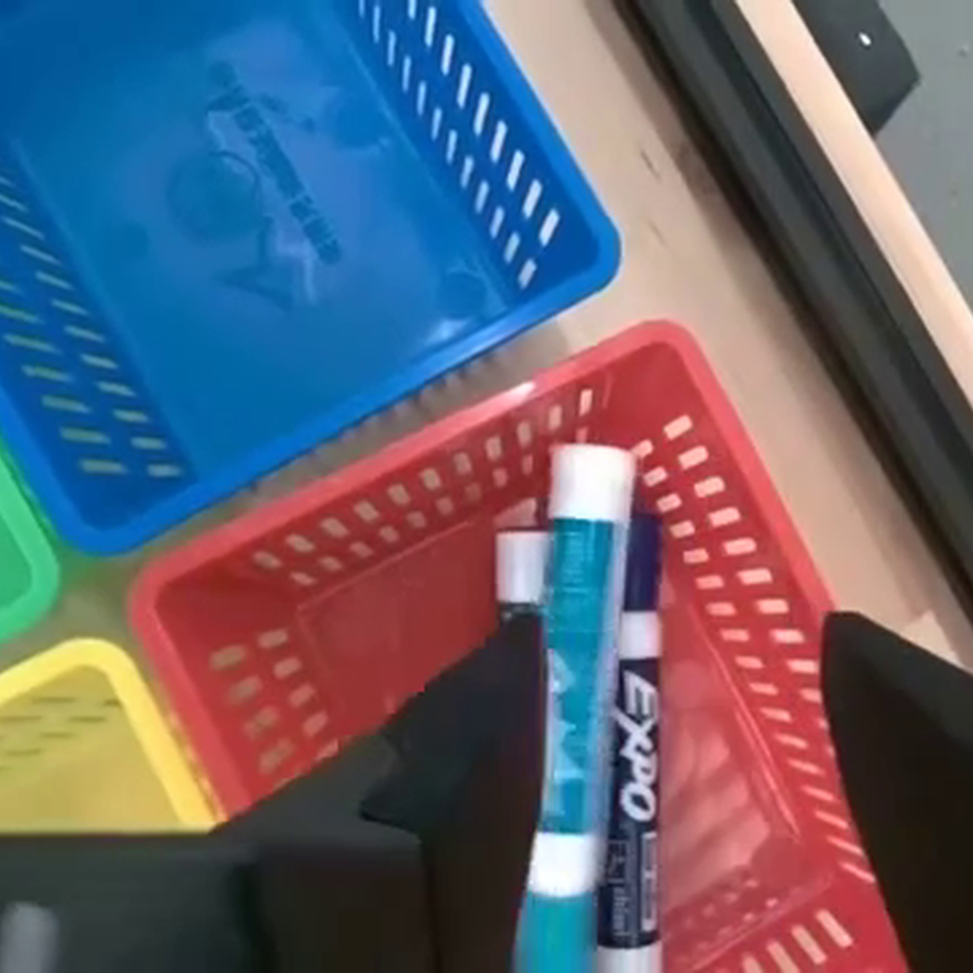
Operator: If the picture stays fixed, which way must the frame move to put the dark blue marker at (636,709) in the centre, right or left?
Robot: right
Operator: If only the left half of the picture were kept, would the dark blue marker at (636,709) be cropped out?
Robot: yes
